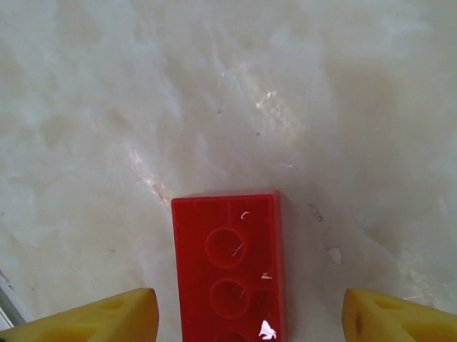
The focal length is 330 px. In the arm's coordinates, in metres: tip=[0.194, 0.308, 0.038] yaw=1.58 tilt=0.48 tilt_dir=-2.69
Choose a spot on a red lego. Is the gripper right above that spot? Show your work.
Red lego: pixel (228, 250)
Going straight down, the gripper lands at: (255, 296)
Gap right in the picture ~ -0.008 m
Gap up in the picture ~ 0.014 m
Picture right, in the arm's axes = (cos(yaw), sin(yaw)) = (cos(1.58), sin(1.58)) = (-0.009, 1.000)
Picture up, in the arm's axes = (-sin(yaw), cos(yaw)) = (-1.000, -0.009)
Move = gap right * picture right + gap up * picture up = -0.008 * (-0.009, 1.000) + 0.014 * (-1.000, -0.009) = (-0.014, -0.008) m
Target = tip + move = (0.194, 0.308) + (-0.014, -0.008) = (0.180, 0.300) m
Distance to move = sqrt((-0.014)**2 + (-0.008)**2) = 0.016 m
Lined up (within 0.02 m)? 0.016 < 0.02, so yes
